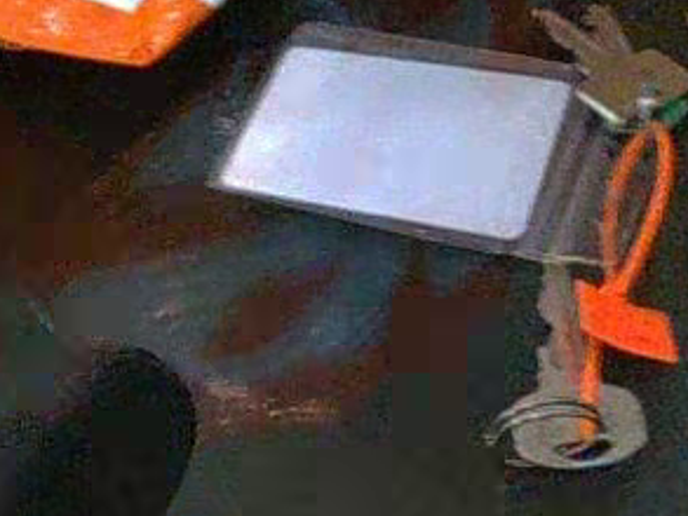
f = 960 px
pixel [682, 458] vs pixel [484, 207] farther: pixel [484, 207]
distance between pixel [327, 477] and the keys at [604, 266]: 7.9 centimeters
the keys at [604, 266] depth estimate: 21.7 centimeters
more distant: pixel [113, 29] or pixel [454, 486]: pixel [113, 29]
sensor-to-pixel [501, 338] distance: 21.9 centimeters
